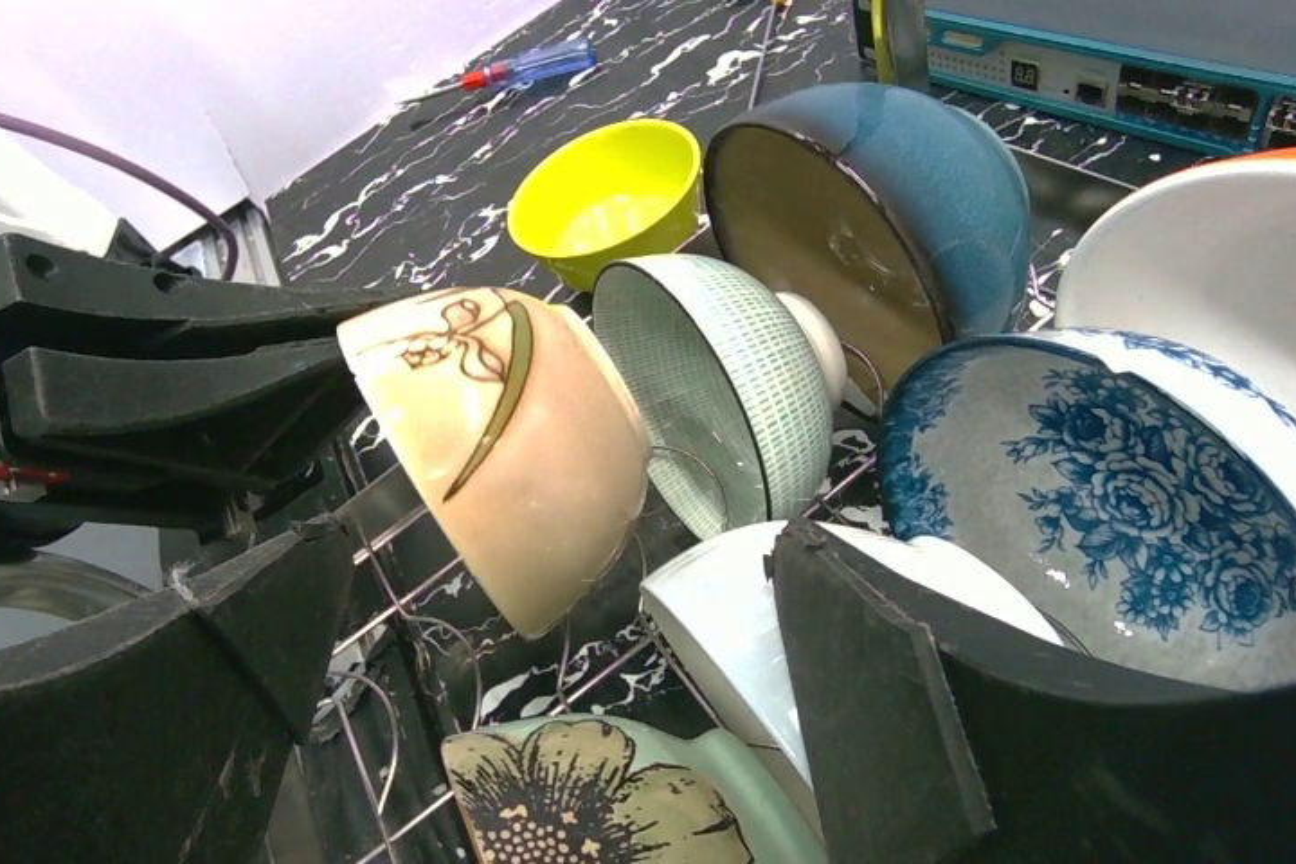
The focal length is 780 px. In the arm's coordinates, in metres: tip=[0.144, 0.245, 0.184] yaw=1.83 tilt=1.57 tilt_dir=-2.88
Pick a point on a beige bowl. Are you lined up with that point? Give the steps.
Beige bowl: pixel (492, 387)
Where the gripper would land if lowered straight down: (761, 781)
Offset right in the picture: about -0.027 m
Offset up in the picture: about 0.060 m
Picture right, in the arm's axes = (cos(yaw), sin(yaw)) = (cos(1.83), sin(1.83)) = (-0.256, 0.967)
Picture up, in the arm's axes = (-sin(yaw), cos(yaw)) = (-0.967, -0.256)
Move = offset right * picture right + offset up * picture up = -0.027 * (-0.256, 0.967) + 0.060 * (-0.967, -0.256) = (-0.051, -0.041) m
New position = tip + move = (0.144, 0.245) + (-0.051, -0.041) = (0.093, 0.204) m
Length of the move = sqrt((-0.051)^2 + (-0.041)^2) = 0.065 m
Lined up (within 0.02 m)? 0.065 >= 0.02, so no
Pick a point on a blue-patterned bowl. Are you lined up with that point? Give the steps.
Blue-patterned bowl: pixel (1091, 454)
Where the gripper would land if lowered straight down: (761, 781)
Offset right in the picture: about 0.119 m
Offset up in the picture: about 0.052 m
Picture right, in the arm's axes = (cos(yaw), sin(yaw)) = (cos(1.83), sin(1.83)) = (-0.256, 0.967)
Picture up, in the arm's axes = (-sin(yaw), cos(yaw)) = (-0.967, -0.256)
Move = offset right * picture right + offset up * picture up = 0.119 * (-0.256, 0.967) + 0.052 * (-0.967, -0.256) = (-0.081, 0.102) m
New position = tip + move = (0.144, 0.245) + (-0.081, 0.102) = (0.063, 0.347) m
Length of the move = sqrt((-0.081)^2 + 0.102^2) = 0.130 m
Lined up (within 0.02 m)? 0.130 >= 0.02, so no
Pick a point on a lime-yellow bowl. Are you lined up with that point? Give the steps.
Lime-yellow bowl: pixel (603, 207)
Where the gripper would land if lowered straight down: (761, 781)
Offset right in the picture: about -0.042 m
Offset up in the picture: about 0.336 m
Picture right, in the arm's axes = (cos(yaw), sin(yaw)) = (cos(1.83), sin(1.83)) = (-0.256, 0.967)
Picture up, in the arm's axes = (-sin(yaw), cos(yaw)) = (-0.967, -0.256)
Move = offset right * picture right + offset up * picture up = -0.042 * (-0.256, 0.967) + 0.336 * (-0.967, -0.256) = (-0.314, -0.127) m
New position = tip + move = (0.144, 0.245) + (-0.314, -0.127) = (-0.170, 0.118) m
Length of the move = sqrt((-0.314)^2 + (-0.127)^2) = 0.339 m
Lined up (within 0.02 m)? 0.339 >= 0.02, so no
